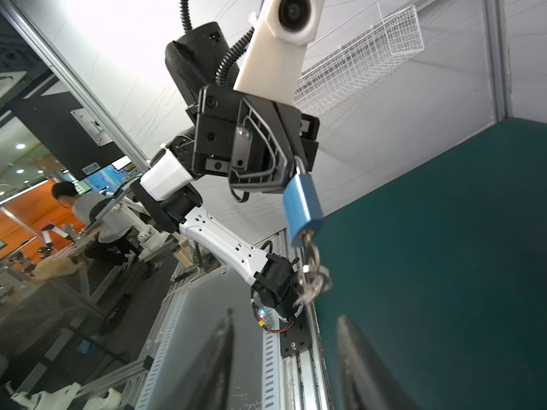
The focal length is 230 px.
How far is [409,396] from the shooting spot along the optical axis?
0.339m

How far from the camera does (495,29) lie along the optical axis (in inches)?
21.89

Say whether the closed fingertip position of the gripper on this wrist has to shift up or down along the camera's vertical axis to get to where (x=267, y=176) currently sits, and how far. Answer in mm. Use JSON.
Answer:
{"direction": "up", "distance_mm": 64}

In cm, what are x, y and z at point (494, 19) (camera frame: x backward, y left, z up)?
(-54.5, -56.9, 44.8)

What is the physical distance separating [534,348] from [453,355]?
98 mm

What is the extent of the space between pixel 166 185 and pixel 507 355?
0.563m

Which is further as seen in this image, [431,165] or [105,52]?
[431,165]

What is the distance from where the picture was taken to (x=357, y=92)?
642 millimetres

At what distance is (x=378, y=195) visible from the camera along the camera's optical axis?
706 mm

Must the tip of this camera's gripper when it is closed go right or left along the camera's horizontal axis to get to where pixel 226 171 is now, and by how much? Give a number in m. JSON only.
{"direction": "left", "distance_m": 0.044}

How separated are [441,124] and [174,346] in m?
1.021

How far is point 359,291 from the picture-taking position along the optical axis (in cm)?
50.7

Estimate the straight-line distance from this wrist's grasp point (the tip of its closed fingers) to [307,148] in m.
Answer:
0.147

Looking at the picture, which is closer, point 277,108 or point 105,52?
point 277,108

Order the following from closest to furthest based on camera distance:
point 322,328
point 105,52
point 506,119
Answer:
point 322,328
point 105,52
point 506,119

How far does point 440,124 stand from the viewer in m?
0.684

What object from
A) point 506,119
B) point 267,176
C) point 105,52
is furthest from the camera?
point 506,119

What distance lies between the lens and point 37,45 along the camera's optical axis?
57.1 cm

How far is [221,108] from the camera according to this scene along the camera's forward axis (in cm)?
16.5

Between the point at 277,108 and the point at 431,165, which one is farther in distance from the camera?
the point at 431,165

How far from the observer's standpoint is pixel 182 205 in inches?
18.96

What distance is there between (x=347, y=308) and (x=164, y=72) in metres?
0.705

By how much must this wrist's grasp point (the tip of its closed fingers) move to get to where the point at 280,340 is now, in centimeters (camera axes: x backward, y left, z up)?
(-42.2, -1.3, -23.1)

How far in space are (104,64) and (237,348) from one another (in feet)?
2.446

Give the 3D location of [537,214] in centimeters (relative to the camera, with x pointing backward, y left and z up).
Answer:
(-41.3, -50.7, -1.7)

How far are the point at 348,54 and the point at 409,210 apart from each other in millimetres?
414

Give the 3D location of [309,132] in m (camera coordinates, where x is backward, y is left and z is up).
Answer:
(-0.207, -0.033, 0.062)
